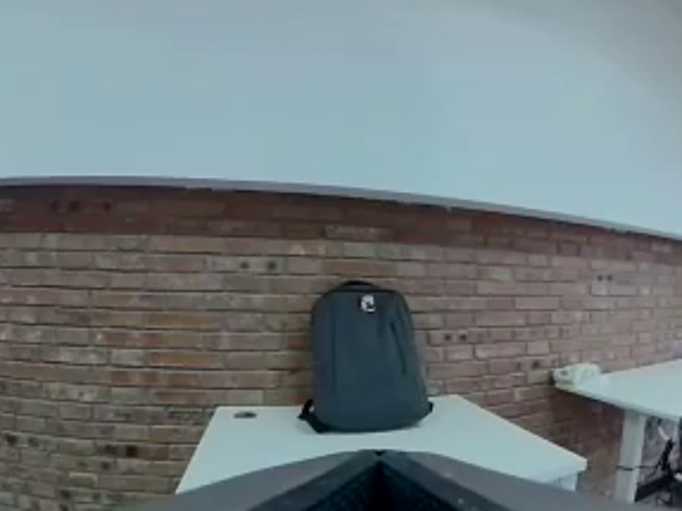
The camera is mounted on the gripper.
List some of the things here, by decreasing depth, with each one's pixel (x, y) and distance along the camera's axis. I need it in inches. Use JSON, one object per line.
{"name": "dark gray backpack", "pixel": [369, 376], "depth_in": 34.2}
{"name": "small white table", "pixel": [236, 440], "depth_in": 30.5}

